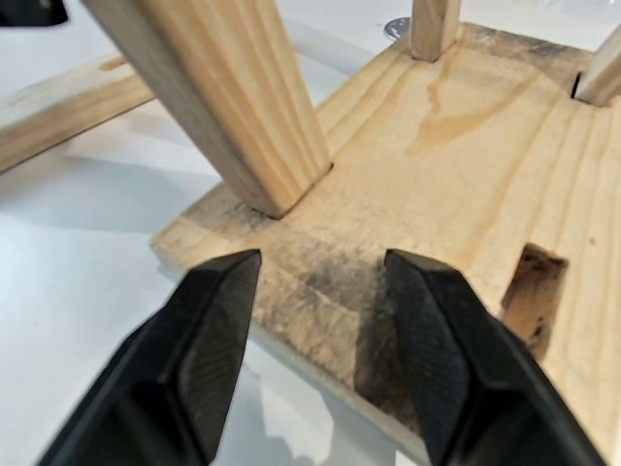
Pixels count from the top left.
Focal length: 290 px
Relative to the camera, point 383,296 sits at a depth of 9.8 cm.
Of point 497,118 and point 482,182, the camera is farther from point 497,118.
The range from the camera to point 554,90 is 15.6 cm.
The camera's distance to point 496,189 comes out to 12.0 cm.
Between point 383,296 and point 554,90, the distance is 15.6 cm.
The real-world distance between point 565,77 and point 496,189 is approximately 12.3 cm.
